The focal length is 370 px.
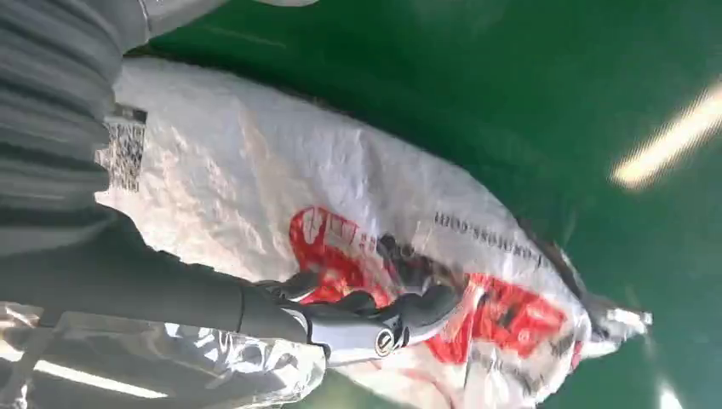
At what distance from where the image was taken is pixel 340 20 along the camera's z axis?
5.89 inches

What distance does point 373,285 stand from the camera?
0.16 metres

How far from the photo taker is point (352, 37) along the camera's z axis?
0.15 m

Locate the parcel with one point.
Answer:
(273, 188)

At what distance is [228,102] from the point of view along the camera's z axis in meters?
0.16

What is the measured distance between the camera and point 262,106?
0.520 feet

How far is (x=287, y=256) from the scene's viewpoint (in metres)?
0.17
